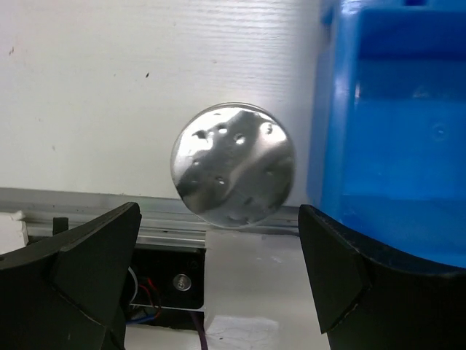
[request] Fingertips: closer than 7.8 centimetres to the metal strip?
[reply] No.
